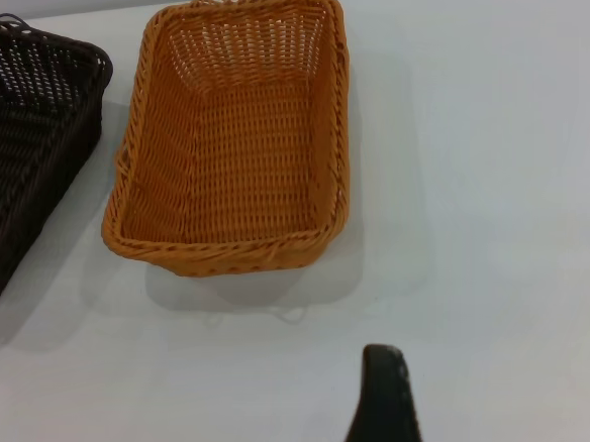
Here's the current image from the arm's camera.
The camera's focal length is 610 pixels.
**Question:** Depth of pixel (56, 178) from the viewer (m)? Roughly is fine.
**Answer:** 0.56 metres.

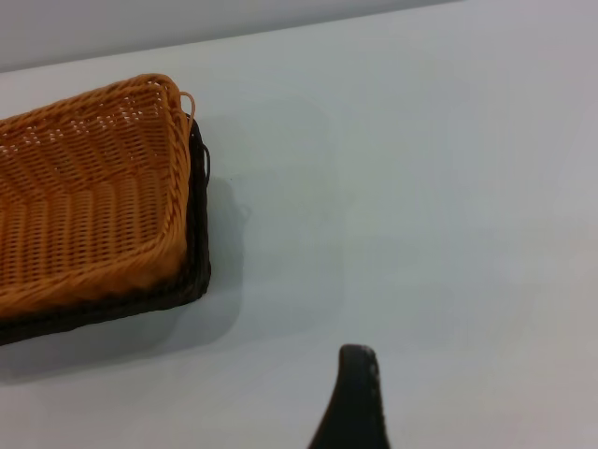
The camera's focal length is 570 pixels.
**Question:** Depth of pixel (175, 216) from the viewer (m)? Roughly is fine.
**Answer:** 0.44 metres.

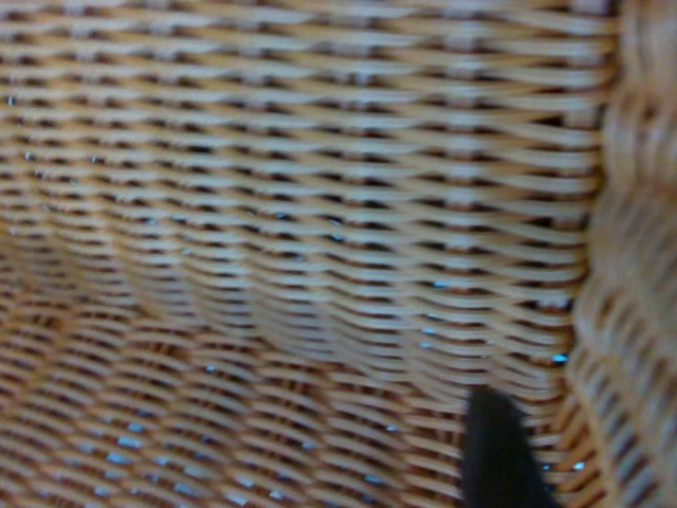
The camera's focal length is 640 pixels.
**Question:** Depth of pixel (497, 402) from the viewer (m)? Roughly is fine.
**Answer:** 0.12 metres.

